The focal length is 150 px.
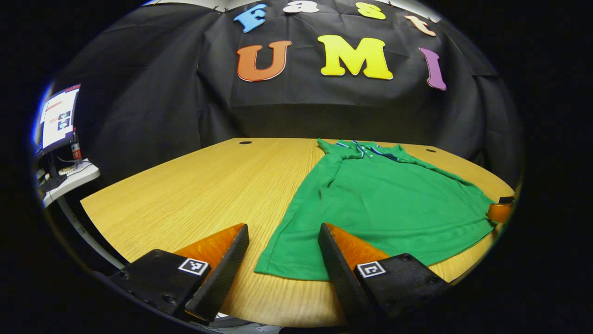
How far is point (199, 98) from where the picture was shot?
0.61 metres

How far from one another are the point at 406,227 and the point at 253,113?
2.476 ft

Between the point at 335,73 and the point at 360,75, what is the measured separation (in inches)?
4.79

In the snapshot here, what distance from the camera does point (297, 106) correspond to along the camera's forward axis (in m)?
0.63

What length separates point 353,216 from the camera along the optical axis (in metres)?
0.17

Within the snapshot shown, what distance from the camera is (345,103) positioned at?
58.0cm

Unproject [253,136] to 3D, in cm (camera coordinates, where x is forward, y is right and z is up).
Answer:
(71.4, -21.6, 19.1)

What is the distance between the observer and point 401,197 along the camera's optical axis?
0.19 metres

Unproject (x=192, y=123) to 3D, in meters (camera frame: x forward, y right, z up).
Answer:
(0.619, -0.556, 0.281)

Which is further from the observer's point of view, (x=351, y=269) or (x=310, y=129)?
(x=310, y=129)

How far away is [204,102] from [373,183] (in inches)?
34.72

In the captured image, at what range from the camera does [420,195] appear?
0.622ft

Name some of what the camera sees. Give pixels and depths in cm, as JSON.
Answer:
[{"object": "counter", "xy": [208, 195], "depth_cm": 21.1}, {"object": "green shirt", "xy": [384, 204], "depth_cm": 18.5}]

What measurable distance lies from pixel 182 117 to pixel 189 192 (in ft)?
2.12

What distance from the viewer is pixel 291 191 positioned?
9.08 inches

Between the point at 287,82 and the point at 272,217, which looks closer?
the point at 272,217

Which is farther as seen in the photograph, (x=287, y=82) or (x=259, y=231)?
(x=287, y=82)

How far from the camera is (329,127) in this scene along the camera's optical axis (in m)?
0.64
